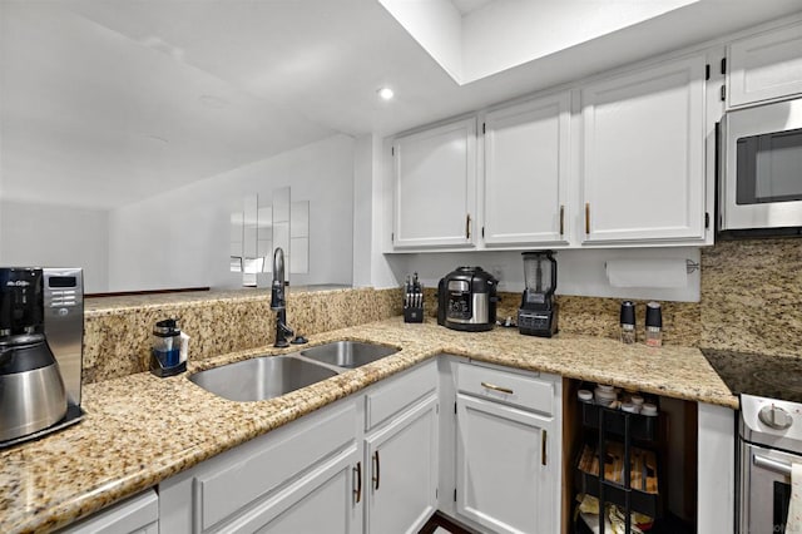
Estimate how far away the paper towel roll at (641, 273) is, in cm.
162.1
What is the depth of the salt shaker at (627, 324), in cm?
162.0
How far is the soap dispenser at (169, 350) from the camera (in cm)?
119.3
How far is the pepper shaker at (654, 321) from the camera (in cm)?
156.2
